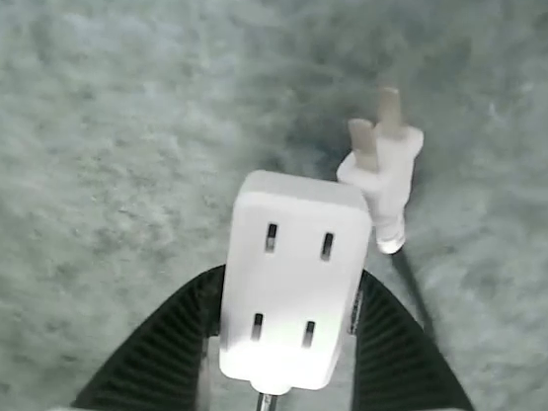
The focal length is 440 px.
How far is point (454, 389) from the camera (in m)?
0.09
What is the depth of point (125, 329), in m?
0.16
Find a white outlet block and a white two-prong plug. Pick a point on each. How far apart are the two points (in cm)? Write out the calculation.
White outlet block: at (293, 280), depth: about 10.8 cm
White two-prong plug: at (384, 176), depth: about 11.9 cm
Offset in the image plane: about 3.5 cm
Depth offset = 11.9 - 10.8 = 1.1 cm
Total distance = sqrt(offset in the image plane^2 + depth offset^2) = sqrt(3.5^2 + 1.1^2) = 3.7 cm
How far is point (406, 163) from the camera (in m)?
0.12
